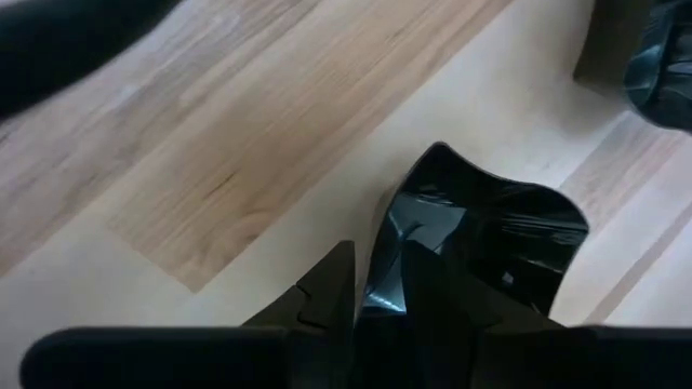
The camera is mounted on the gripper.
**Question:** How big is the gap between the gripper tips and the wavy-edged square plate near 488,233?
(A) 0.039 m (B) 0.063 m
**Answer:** (B)

